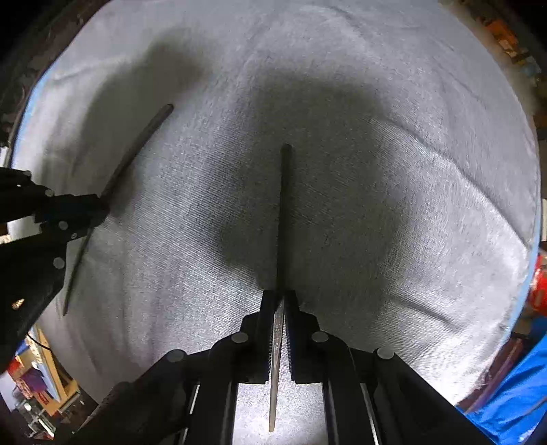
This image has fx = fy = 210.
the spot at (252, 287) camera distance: 142 mm
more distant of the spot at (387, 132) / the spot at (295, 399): the spot at (295, 399)
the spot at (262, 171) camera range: 131 mm
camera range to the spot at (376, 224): 134 mm
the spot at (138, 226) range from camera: 137 mm
